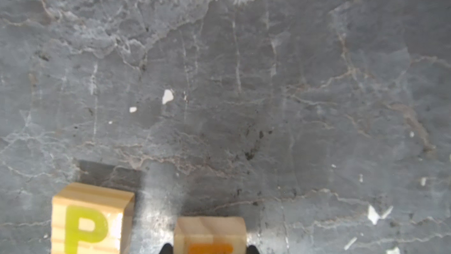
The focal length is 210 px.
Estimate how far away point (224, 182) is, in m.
0.10
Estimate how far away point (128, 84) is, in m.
0.09
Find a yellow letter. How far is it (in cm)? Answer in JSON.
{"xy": [76, 212], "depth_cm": 8.9}
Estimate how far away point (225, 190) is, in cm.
10.2
